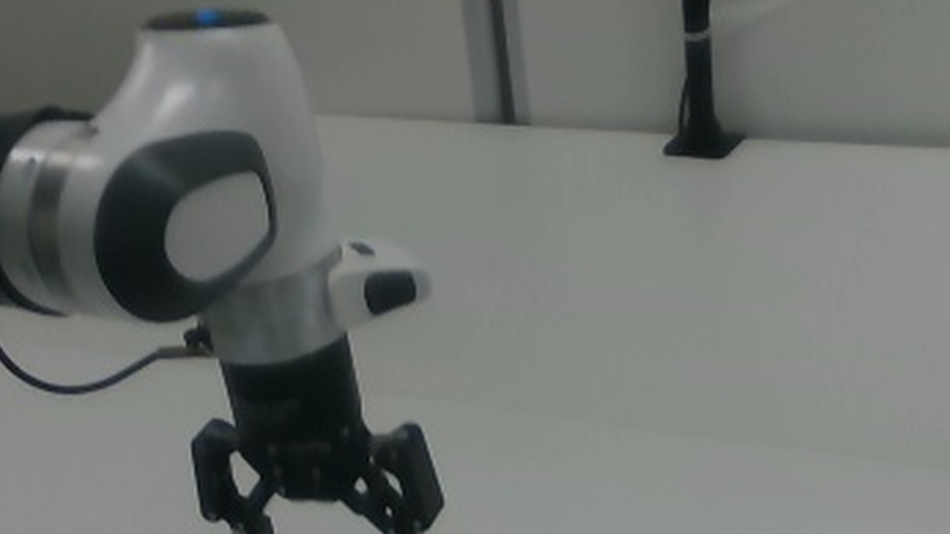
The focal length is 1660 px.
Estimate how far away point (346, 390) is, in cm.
94.7
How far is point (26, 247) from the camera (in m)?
0.812
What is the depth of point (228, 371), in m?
0.933
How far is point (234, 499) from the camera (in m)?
1.025
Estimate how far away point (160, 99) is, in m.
0.814
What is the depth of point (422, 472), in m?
0.968
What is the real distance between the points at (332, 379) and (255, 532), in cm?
13.5
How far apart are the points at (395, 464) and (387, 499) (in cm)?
4.7
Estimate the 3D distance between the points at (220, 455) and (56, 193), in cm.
24.2
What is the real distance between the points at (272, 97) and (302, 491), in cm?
24.5
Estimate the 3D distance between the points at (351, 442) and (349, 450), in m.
0.006
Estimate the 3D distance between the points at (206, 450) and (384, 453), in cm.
11.7
